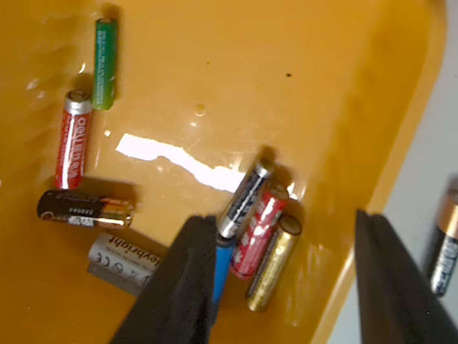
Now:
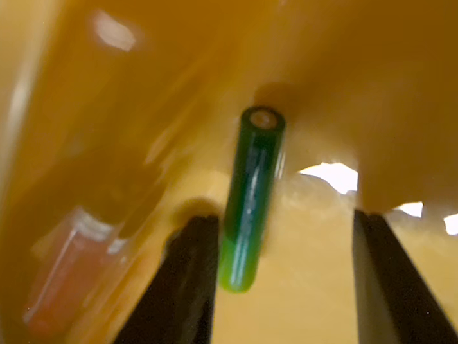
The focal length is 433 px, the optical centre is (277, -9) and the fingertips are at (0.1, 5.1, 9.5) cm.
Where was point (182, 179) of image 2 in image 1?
[71, 60]
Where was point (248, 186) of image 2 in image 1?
[101, 45]
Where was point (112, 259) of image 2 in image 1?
[42, 108]
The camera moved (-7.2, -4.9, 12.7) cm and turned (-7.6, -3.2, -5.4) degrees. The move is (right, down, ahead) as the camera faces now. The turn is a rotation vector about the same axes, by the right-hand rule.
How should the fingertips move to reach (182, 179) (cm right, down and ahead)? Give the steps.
Same point in image 1: (71, 60)
Lens distortion: small
Corrected for the turn = (71, 60) rotated by (7.6, 3.2, 5.4) degrees = (99, -17)
Shift in y = -17 - 179 = -196 px
Pixels from centre = -17 - (-9) = -8 px
Depth = (focal length * move down - pixels from centre * move ahead) / shift = (433 * (-4.9) - (-8) * 12.7) / (-196) = (-2121.7 - (-101.6)) / (-196) = -2020.1 / (-196) = 10.3 cm
Right of the camera ~ -2.3 cm
Down from the camera ~ 4.2 cm
Offset = (right, down, depth) - fingertips = (-2.3, 4.2, 10.3) - (0.1, 5.1, 9.5) = (-2.4, -0.9, 0.8) cm
Would the fingertips close on that exact spot? maybe
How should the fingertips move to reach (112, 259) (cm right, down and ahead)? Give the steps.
Same point in image 1: (42, 108)
Lens distortion: small
Corrected for the turn = (42, 108) rotated by (7.6, 3.2, 5.4) degrees = (71, 26)
Shift in y = 26 - 259 = -233 px
Pixels from centre = 26 - (-9) = 35 px
Depth = (focal length * move down - pixels from centre * move ahead) / shift = (433 * (-4.9) - 35 * 12.7) / (-233) = (-2121.7 - 444.5) / (-233) = -2566.2 / (-233) = 11.0 cm
Right of the camera ~ -4.2 cm
Down from the camera ~ 6.4 cm
Offset = (right, down, depth) - fingertips = (-4.2, 6.4, 11.0) - (0.1, 5.1, 9.5) = (-4.3, 1.3, 1.5) cm
Would the fingertips close on that exact spot? no
